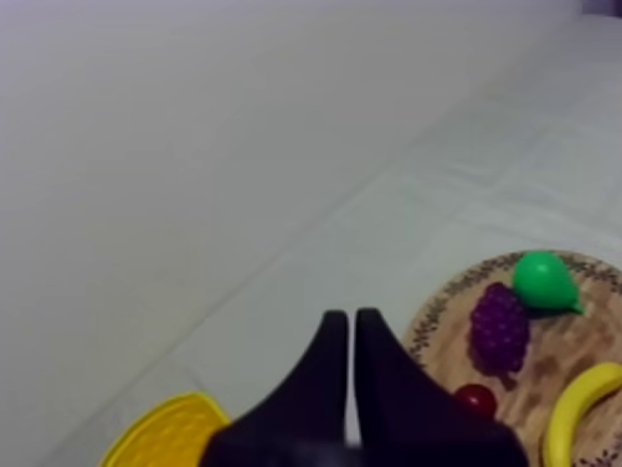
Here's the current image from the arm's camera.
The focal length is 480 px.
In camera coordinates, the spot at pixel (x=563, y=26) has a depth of 42.3 inches.
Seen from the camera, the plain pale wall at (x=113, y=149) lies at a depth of 23.7 inches.
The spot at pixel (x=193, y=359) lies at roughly 28.2 inches from the camera.
